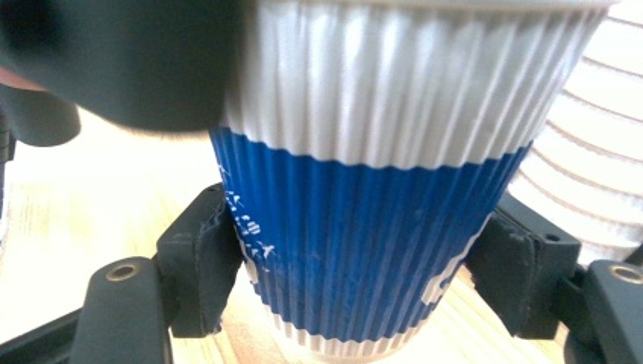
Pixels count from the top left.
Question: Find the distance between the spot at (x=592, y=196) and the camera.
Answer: In camera coordinates, the spot at (x=592, y=196) has a depth of 14.3 centimetres.

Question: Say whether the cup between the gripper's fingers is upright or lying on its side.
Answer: The cup is upright.

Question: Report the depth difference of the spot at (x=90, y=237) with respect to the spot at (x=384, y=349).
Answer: The extra depth of the spot at (x=90, y=237) over the spot at (x=384, y=349) is 11.1 centimetres.

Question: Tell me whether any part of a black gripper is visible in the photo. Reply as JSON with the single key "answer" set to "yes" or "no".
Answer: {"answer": "yes"}

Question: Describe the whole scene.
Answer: A ribbed cup with a wide blue band between white bands sits between the black fingers of a gripper, above a pale, wood-like surface. White, ridged shapes are visible at the right, and a dark, blurry object fills the upper left corner.

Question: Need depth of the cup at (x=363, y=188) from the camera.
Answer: Seen from the camera, the cup at (x=363, y=188) lies at a depth of 4.9 centimetres.

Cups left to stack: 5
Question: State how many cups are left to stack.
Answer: There are 5 cups left to stack.

